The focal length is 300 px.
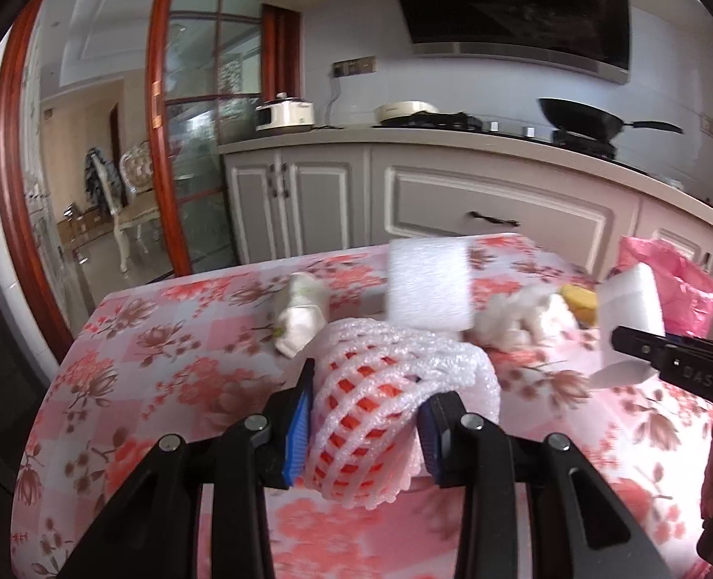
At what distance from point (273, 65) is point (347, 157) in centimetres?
107.5

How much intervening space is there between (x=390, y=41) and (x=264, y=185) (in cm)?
91.3

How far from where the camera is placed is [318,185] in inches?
36.75

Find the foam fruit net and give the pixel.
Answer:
(390, 401)

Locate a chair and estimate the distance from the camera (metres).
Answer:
(135,189), 2.548 metres

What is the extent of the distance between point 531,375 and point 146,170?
12.608ft

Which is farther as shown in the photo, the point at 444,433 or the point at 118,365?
the point at 118,365

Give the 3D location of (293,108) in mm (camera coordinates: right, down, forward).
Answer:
(-294, -831, 1161)

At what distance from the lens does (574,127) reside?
0.583 m

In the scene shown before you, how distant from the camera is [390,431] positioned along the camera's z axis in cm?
8.8

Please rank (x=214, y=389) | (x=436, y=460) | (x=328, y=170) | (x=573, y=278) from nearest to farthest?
(x=436, y=460), (x=214, y=389), (x=573, y=278), (x=328, y=170)

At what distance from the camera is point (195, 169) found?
1234 millimetres

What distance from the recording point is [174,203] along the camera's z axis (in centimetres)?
112.3

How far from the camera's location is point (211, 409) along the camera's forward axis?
20.6 centimetres

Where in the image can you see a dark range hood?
(515, 21)

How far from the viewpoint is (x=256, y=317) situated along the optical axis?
0.318 metres

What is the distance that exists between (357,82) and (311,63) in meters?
0.354

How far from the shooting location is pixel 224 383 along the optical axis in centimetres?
23.2

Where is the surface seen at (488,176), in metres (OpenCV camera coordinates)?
(0.315, -0.274, 0.626)

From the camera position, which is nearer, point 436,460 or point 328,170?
point 436,460
